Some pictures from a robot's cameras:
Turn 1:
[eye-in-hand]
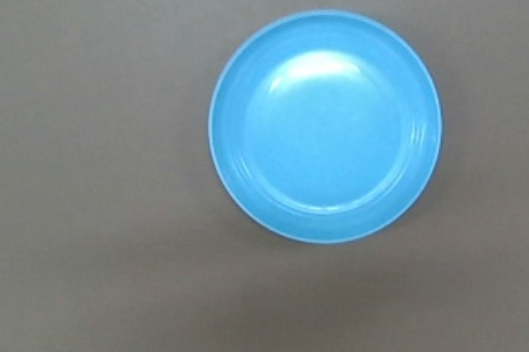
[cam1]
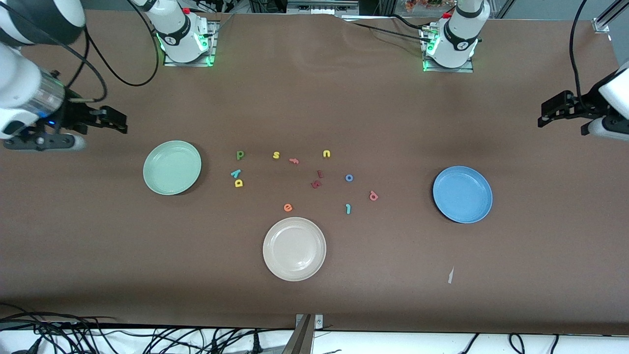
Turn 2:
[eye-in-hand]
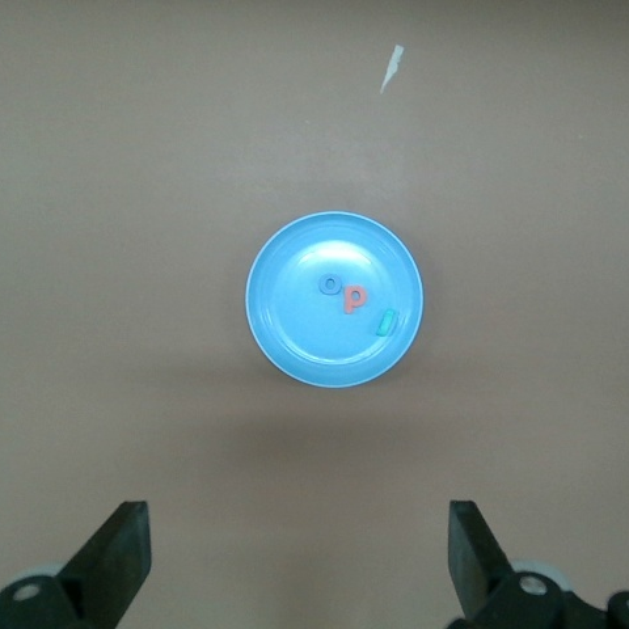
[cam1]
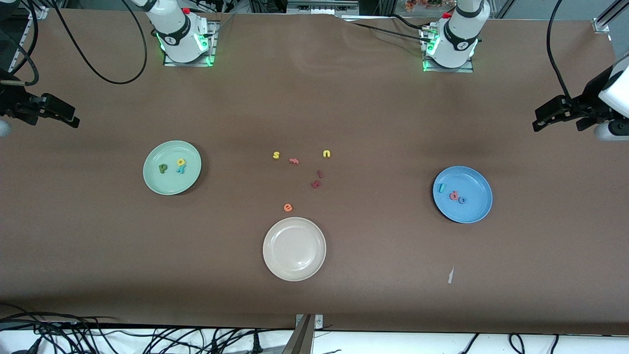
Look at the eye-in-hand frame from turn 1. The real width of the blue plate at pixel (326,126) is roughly 19.9 cm.
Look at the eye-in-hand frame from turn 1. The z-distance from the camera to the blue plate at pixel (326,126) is 55.4 cm.
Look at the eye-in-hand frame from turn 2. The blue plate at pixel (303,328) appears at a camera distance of 58.7 cm.
